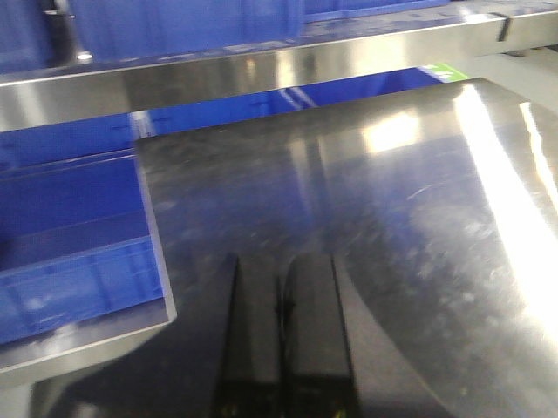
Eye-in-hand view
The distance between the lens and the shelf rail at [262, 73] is 64.1cm.
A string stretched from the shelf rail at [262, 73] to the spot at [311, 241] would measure 31.5cm.
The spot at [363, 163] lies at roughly 55.1cm from the camera.
